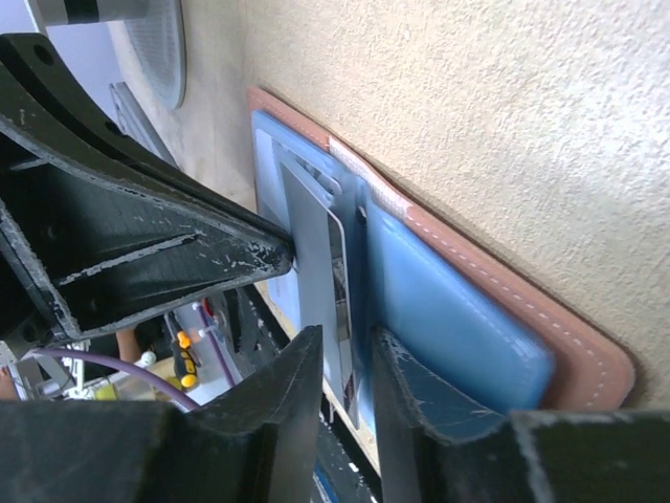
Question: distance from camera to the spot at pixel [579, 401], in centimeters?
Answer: 8.5 cm

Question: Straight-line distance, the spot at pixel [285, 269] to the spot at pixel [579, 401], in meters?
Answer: 0.111 m

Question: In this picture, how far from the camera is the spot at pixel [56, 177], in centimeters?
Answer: 15.1 cm

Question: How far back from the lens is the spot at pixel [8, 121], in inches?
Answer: 5.3 in

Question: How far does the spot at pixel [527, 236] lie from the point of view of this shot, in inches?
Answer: 3.4 in

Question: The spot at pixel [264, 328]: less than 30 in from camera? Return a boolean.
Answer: true

